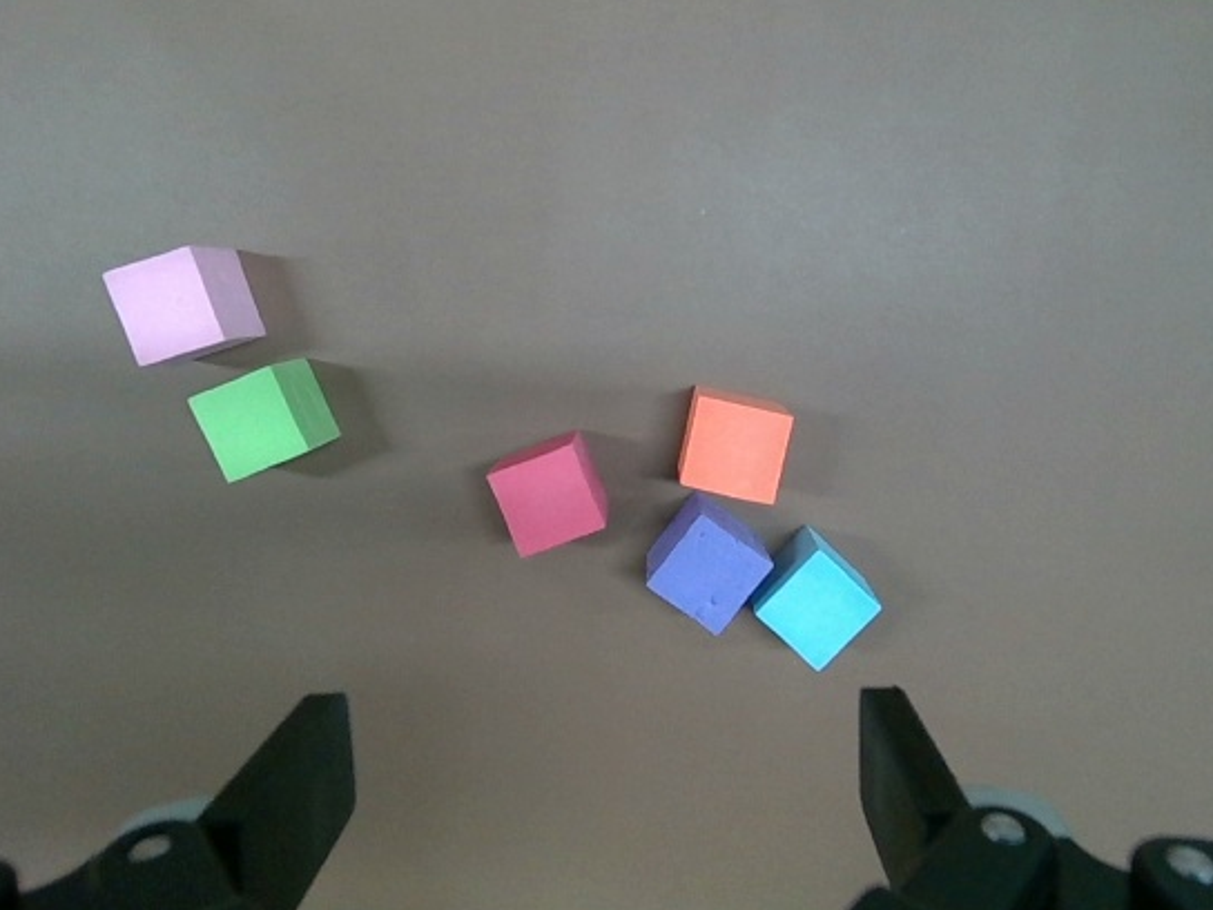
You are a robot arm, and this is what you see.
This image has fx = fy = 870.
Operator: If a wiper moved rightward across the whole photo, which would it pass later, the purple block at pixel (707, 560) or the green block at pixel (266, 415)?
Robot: The purple block.
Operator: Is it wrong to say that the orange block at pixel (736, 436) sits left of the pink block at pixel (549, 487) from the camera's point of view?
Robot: Yes.
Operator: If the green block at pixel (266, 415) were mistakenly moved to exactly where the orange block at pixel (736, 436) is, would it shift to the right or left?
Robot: Right.
